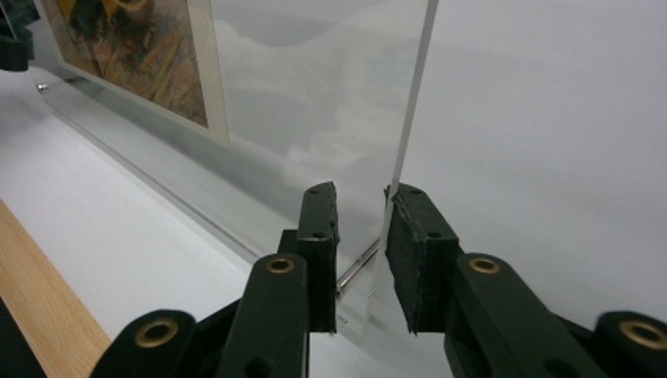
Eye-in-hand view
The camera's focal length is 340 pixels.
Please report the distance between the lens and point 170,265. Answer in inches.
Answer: It's roughly 7.2 in from the lens.
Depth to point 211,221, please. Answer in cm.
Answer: Its depth is about 19.7 cm.
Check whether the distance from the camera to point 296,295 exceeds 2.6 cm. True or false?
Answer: True
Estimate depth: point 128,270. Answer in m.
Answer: It's about 0.187 m away.
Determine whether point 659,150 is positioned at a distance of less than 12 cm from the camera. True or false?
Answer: False
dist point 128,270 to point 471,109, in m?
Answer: That's roughly 0.217 m.
